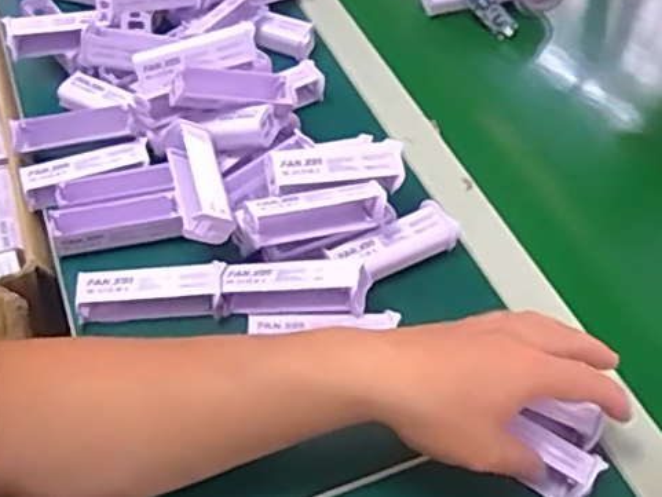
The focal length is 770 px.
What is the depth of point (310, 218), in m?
0.535
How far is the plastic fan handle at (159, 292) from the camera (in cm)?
53.9
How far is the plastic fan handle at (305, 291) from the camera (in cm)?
53.0
